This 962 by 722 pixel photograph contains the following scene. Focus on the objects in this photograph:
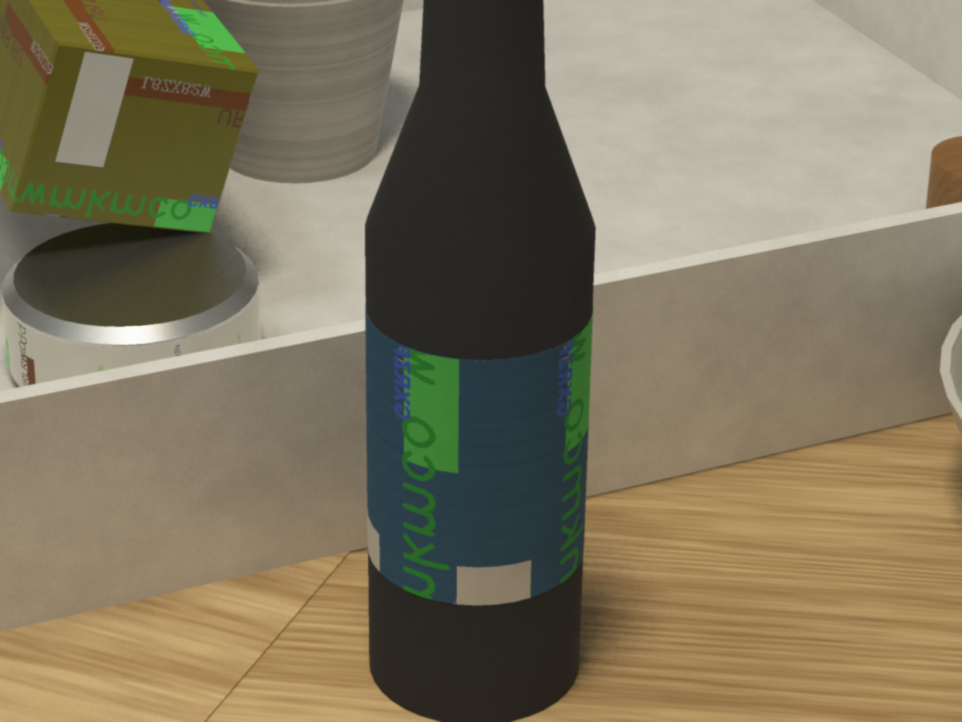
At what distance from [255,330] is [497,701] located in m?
0.202

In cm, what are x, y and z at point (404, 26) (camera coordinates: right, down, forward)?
(-3.4, -14.8, 115.2)

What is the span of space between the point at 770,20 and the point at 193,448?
49.7 cm

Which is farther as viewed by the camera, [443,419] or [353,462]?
[353,462]

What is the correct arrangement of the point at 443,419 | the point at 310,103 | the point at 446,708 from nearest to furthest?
1. the point at 443,419
2. the point at 446,708
3. the point at 310,103

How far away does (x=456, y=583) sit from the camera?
0.694 meters

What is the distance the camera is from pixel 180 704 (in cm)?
72.2

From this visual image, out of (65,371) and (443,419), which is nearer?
(443,419)

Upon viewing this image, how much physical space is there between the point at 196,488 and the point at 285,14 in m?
0.263

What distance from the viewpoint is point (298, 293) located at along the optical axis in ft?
3.051

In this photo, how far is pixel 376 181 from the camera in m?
1.012

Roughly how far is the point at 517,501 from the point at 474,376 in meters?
0.040

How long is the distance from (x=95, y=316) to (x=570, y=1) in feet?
1.336

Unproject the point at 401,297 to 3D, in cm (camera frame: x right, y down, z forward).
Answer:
(-2.0, -1.6, 66.1)

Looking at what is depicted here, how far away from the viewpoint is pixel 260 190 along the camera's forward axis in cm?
100.3

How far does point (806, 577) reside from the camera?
78.3 cm

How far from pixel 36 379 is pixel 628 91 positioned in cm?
33.9

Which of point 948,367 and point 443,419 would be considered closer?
point 443,419

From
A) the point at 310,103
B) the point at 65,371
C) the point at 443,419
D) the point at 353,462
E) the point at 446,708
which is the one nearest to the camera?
the point at 443,419

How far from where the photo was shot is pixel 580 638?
73.7 centimetres

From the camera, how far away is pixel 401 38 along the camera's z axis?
3.740 ft

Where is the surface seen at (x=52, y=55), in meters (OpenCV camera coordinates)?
(-0.137, -0.098, 0.836)

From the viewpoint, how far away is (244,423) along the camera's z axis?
0.753 metres
